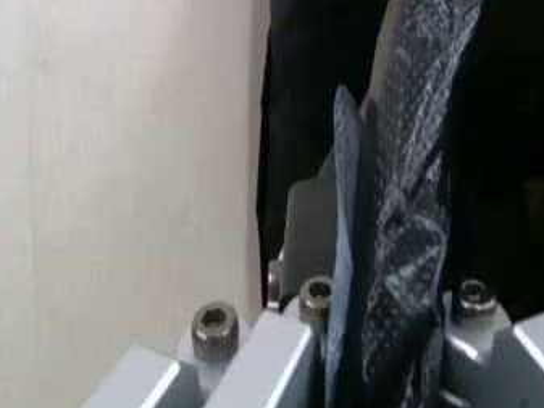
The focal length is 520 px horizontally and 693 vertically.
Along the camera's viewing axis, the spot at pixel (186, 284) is 17.7 inches out.
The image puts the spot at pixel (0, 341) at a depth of 17.5 inches.
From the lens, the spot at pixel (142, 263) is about 17.2 inches away.
